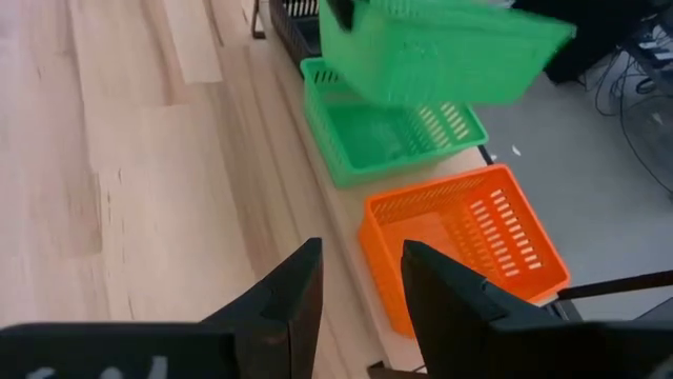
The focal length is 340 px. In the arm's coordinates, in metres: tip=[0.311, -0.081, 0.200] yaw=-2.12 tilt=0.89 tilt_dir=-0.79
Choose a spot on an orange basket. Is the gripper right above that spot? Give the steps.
Orange basket: pixel (462, 242)
Where the gripper would land: (277, 329)
Offset right in the image ~ 0.167 m
Offset up in the image ~ 0.080 m
Image right, in the arm's axes = (cos(yaw), sin(yaw)) = (cos(-2.12), sin(-2.12)) = (-0.522, -0.853)
Image up, in the arm's axes = (-sin(yaw), cos(yaw)) = (0.853, -0.522)
Move = offset right * image right + offset up * image up = 0.167 * (-0.522, -0.853) + 0.080 * (0.853, -0.522) = (-0.019, -0.184) m
Target = tip + move = (0.311, -0.081) + (-0.019, -0.184) = (0.292, -0.265) m
Length of the move = sqrt((-0.019)**2 + (-0.184)**2) = 0.185 m
Lined up (within 0.02 m)? 0.185 >= 0.02, so no
